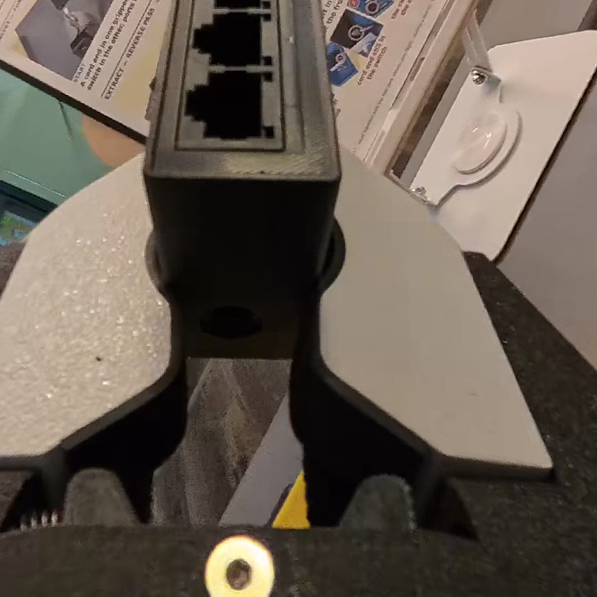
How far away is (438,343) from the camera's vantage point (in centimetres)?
8.2

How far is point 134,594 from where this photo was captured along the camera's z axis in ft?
0.175

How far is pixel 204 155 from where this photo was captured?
0.067 metres

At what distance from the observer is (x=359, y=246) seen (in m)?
0.095

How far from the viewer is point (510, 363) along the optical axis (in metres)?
0.081

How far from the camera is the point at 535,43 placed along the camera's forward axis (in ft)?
1.661

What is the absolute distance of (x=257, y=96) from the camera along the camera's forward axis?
0.252 ft

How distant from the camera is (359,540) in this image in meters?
0.059

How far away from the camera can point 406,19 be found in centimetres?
38.3
